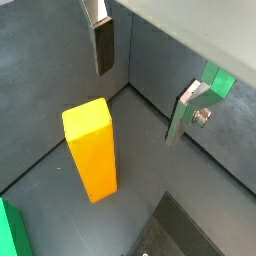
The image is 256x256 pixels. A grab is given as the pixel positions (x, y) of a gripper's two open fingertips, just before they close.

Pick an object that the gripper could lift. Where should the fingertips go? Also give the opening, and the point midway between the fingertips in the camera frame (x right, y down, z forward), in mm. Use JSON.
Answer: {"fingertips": [[59, 137], [122, 128]], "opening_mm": 78, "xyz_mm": [-42, 4, 197]}

